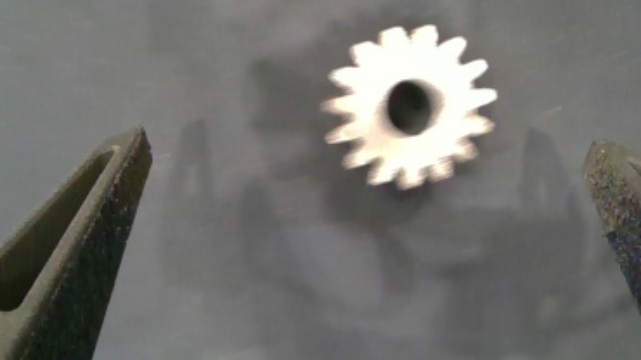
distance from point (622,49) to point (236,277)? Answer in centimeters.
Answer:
14.1
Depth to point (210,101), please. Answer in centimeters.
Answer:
17.3
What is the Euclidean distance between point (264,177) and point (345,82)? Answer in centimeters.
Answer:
4.7
